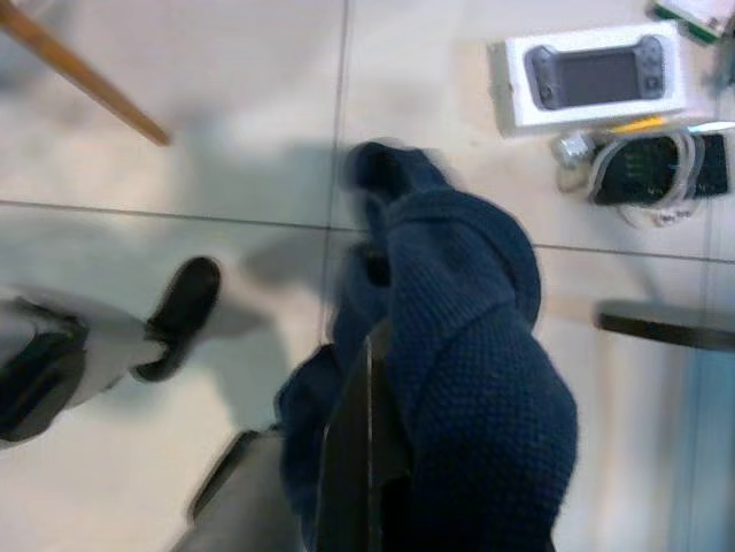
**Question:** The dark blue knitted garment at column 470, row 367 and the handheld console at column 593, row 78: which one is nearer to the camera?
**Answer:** the dark blue knitted garment

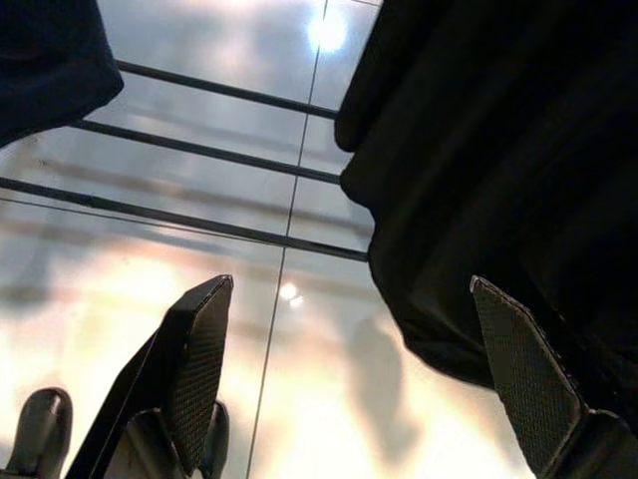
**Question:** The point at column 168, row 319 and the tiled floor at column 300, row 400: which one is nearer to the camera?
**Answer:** the point at column 168, row 319

